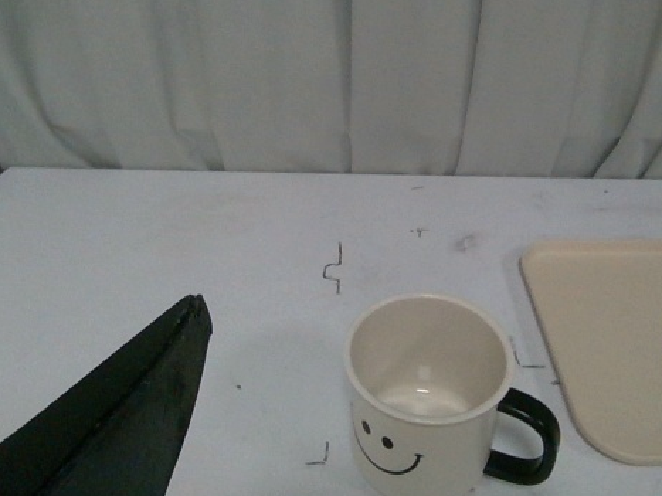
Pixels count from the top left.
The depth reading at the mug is 15 inches.
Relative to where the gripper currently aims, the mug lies 1 inch to the right and 9 inches down.
